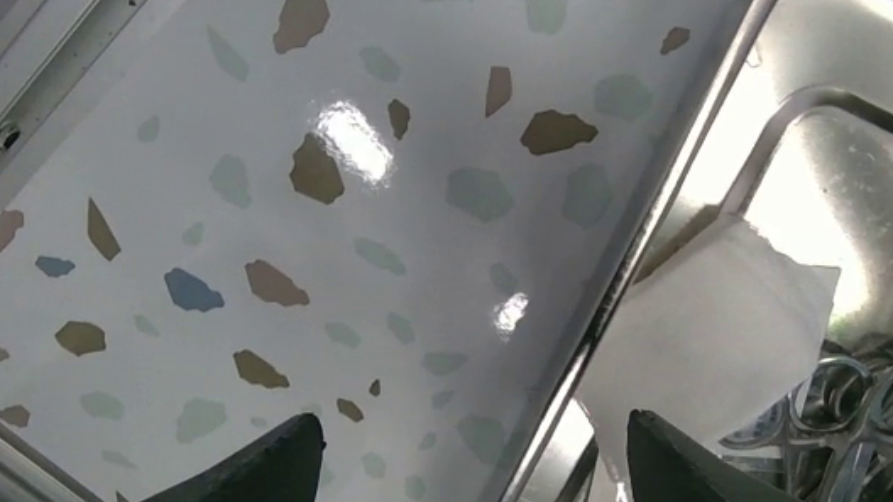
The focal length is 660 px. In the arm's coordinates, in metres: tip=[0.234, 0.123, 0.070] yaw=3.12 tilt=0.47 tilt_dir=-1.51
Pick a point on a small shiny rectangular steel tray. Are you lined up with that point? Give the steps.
Small shiny rectangular steel tray: pixel (866, 122)
Spot straight below the gripper: (490, 321)
Error right in the image ~ 0.104 m
Error up in the image ~ 0.062 m
Image right, in the arm's axes = (cos(yaw), sin(yaw)) = (cos(3.12), sin(3.12)) = (-1.000, 0.022)
Image up, in the arm's axes = (-sin(yaw), cos(yaw)) = (-0.022, -1.000)
Move = error right * image right + error up * image up = 0.104 * (-1.000, 0.022) + 0.062 * (-0.022, -1.000) = (-0.105, -0.060) m
New position = tip + move = (0.234, 0.123) + (-0.105, -0.060) = (0.129, 0.063) m
Distance to move = sqrt((-0.105)**2 + (-0.060)**2) = 0.121 m
Lined up (within 0.02 m)? 0.121 >= 0.02, so no
